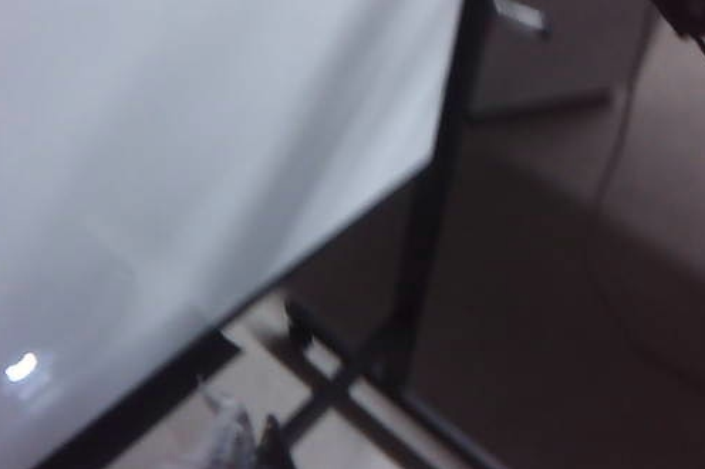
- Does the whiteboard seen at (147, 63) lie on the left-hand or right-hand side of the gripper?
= left
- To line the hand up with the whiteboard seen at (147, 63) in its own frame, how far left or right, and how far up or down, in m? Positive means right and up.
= (-0.089, -0.039)
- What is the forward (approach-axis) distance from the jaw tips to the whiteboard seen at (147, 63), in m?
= 0.288
